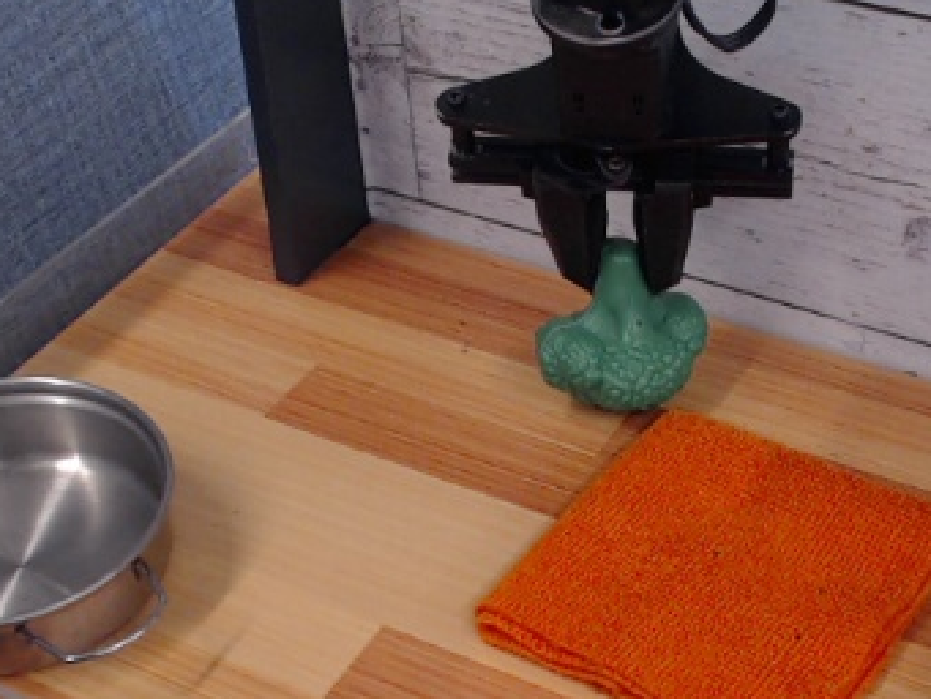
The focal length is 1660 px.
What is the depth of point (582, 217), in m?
0.492
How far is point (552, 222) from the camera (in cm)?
49.5
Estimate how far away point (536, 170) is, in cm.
48.2
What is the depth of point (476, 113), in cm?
47.4
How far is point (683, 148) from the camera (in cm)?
47.7
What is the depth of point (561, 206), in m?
0.488
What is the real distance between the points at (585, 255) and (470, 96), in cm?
6.0
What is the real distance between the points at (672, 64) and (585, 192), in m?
0.044
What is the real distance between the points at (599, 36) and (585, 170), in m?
0.065
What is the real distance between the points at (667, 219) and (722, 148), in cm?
2.6
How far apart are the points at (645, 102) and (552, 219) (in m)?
0.055
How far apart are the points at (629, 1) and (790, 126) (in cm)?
6.9
